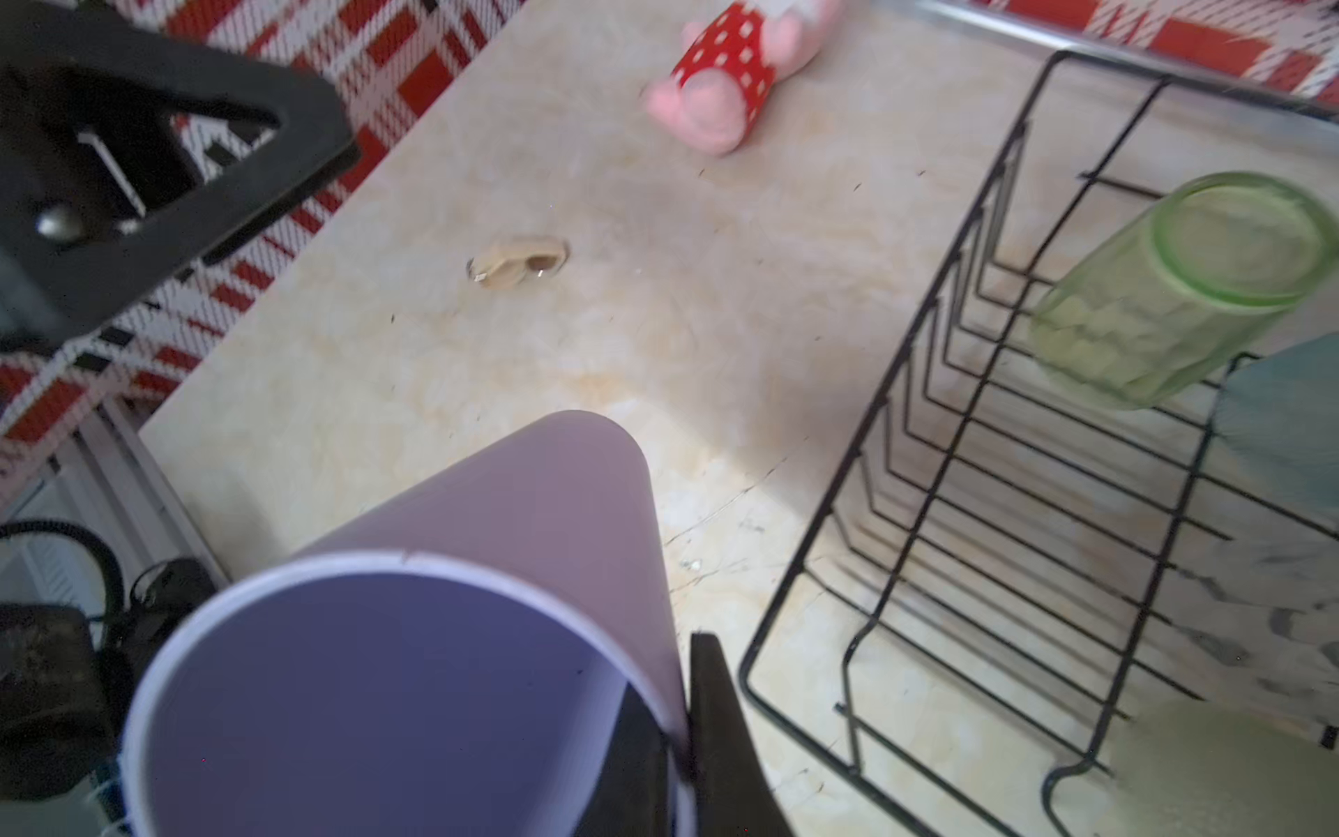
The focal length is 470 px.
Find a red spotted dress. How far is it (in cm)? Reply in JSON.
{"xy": [727, 47], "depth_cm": 35.2}
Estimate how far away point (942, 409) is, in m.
0.311
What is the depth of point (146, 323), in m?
0.464
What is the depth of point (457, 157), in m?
0.473
